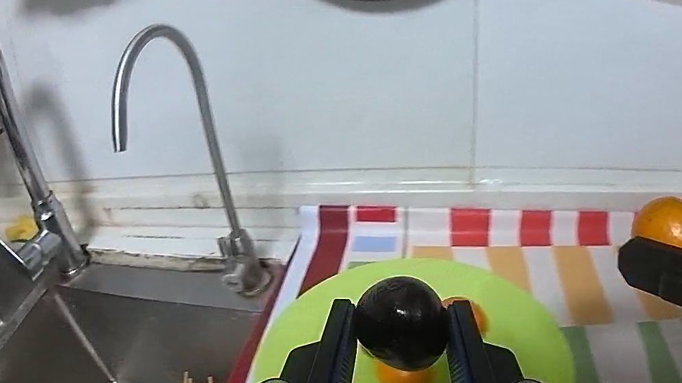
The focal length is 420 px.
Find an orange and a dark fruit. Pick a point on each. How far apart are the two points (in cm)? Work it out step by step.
Orange: at (676, 227), depth ≈ 12.5 cm
Dark fruit: at (399, 319), depth ≈ 10.8 cm
Gap in the image plane ≈ 10.0 cm
Depth gap = 12.5 - 10.8 = 1.7 cm
Straight-line distance = √(gap in the image plane² + depth gap²) = √(10.0² + 1.7²) = 10.1 cm
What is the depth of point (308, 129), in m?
0.414
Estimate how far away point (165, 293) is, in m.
0.389
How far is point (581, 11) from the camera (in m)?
0.332
